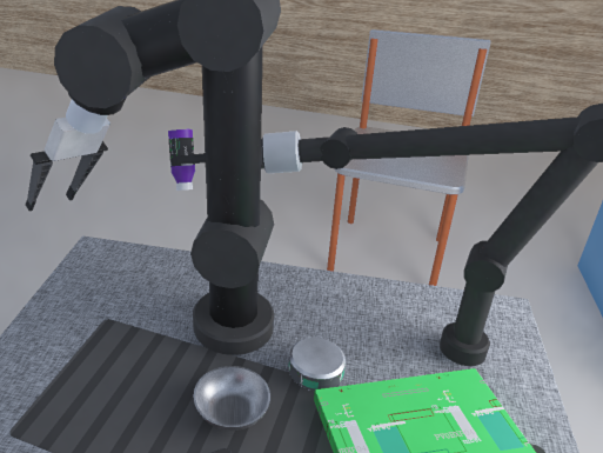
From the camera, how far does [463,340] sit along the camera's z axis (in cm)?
94.0

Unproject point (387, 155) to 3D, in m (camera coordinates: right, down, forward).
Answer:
(0.132, -0.112, 0.916)

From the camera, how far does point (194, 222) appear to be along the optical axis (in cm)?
250.9

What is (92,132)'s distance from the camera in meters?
0.768

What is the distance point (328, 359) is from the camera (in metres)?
0.883

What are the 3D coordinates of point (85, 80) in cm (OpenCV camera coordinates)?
(-26.9, -18.2, 67.0)

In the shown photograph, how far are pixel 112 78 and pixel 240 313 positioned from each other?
0.425 m

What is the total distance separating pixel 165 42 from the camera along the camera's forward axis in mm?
666

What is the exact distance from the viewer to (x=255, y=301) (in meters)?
0.926

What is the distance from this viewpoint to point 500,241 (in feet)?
2.748

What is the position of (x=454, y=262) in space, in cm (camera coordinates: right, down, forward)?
(60.4, 14.3, 240.1)

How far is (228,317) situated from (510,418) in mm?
423

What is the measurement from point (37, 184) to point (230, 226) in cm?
30.4

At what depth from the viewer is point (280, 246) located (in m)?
2.404

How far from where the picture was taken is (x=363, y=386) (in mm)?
862
